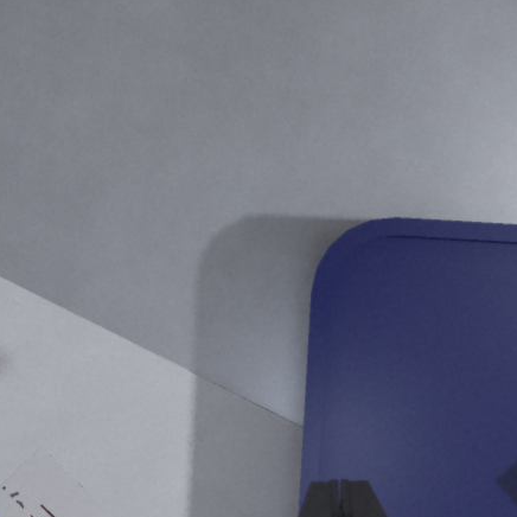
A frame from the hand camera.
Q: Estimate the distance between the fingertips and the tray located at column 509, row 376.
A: 148 millimetres.
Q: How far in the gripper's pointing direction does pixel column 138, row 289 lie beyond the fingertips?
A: 127 millimetres.
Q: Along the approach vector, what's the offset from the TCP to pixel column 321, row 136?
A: 124 millimetres.
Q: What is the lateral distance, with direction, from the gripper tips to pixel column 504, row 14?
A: 83 millimetres right.
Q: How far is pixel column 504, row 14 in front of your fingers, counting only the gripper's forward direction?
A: 122 millimetres.
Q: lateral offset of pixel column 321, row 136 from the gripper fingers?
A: 4 millimetres left.
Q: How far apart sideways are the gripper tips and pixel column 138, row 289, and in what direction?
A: 93 millimetres left.
